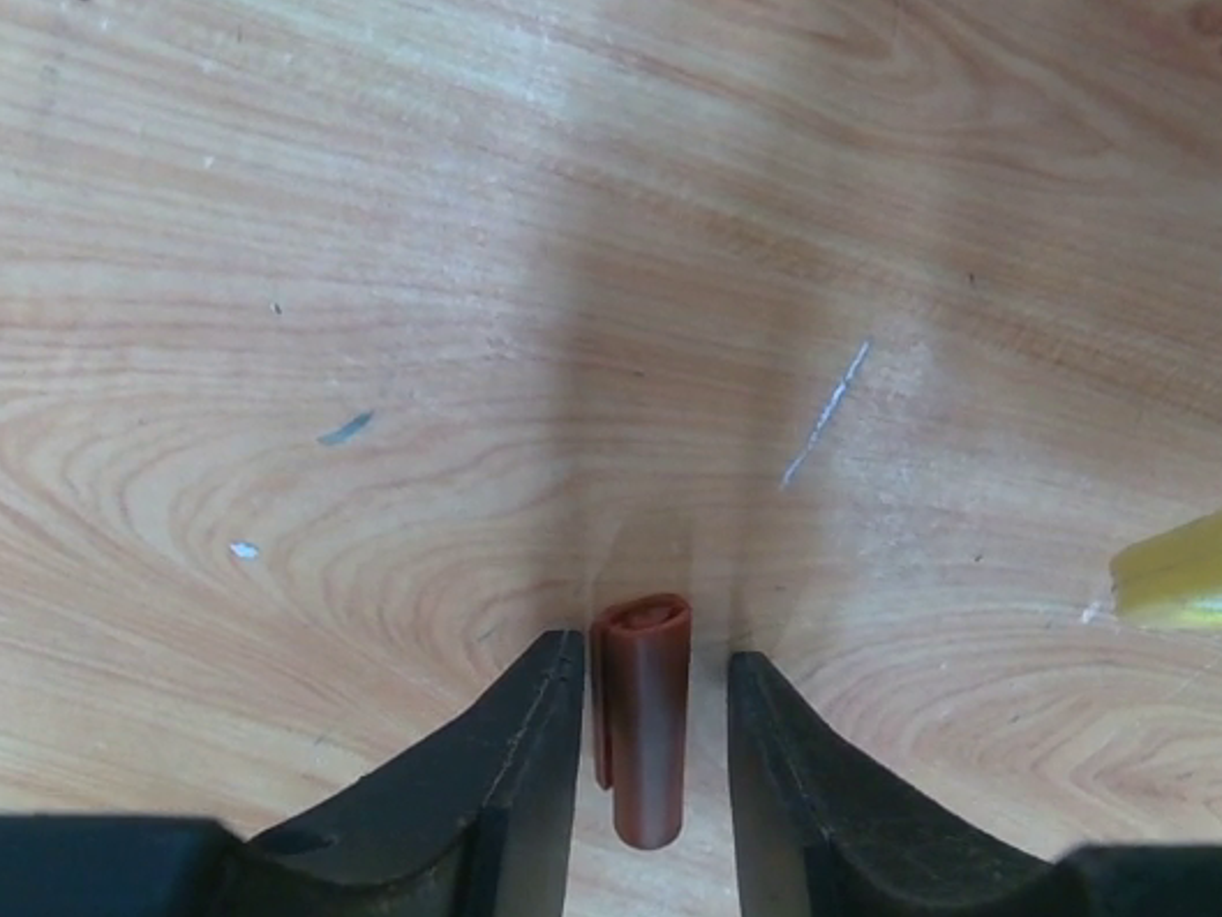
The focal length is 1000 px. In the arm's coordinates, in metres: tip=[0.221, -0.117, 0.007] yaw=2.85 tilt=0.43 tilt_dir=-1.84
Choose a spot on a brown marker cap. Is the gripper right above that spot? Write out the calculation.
Brown marker cap: at (641, 631)
Where the gripper would land: (650, 667)
Error right in the picture ≈ -0.001 m
Error up in the picture ≈ 0.011 m
Picture right, in the arm's axes = (cos(yaw), sin(yaw)) = (cos(2.85), sin(2.85)) = (-0.958, 0.287)
Picture up, in the arm's axes = (-sin(yaw), cos(yaw)) = (-0.287, -0.958)
Move = error right × picture right + error up × picture up = -0.001 × (-0.958, 0.287) + 0.011 × (-0.287, -0.958) = (-0.002, -0.011) m
Target = tip + move = (0.221, -0.117) + (-0.002, -0.011) = (0.219, -0.128) m
Length of the move = √((-0.002)² + (-0.011)²) = 0.011 m
Lined up (within 0.02 m)? 0.011 < 0.02, so yes
